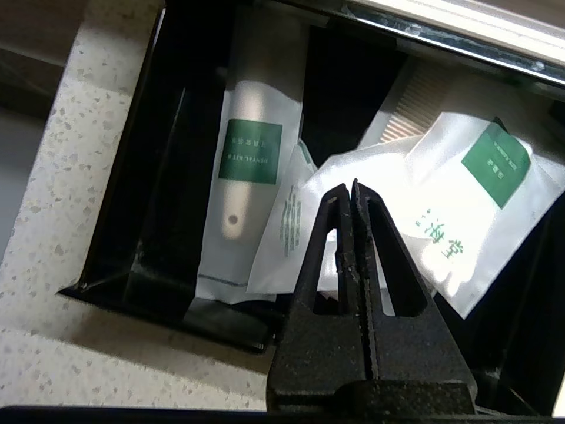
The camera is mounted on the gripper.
Query: Compare the depth of the spot at (129,280) and the spot at (453,267); which is closer to the camera?
Result: The spot at (453,267)
Query: How far away from the viewer does the spot at (402,153) sit?
Result: 16.4 cm
Query: Is the broader packet located at (471,199) farther from the camera than the spot at (208,229), or is it the other way around?
Result: The spot at (208,229)
Query: Work out how far the long thin packet located at (247,177) is from the camera's viewpoint.
Result: 18.1 cm
Query: Find the depth of the spot at (469,170).
Result: 15.8 cm
